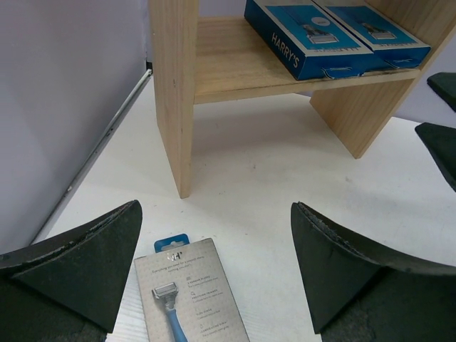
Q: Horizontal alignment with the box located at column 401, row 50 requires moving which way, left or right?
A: right
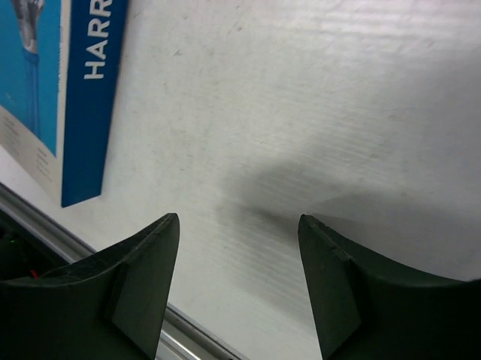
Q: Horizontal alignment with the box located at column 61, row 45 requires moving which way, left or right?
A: left
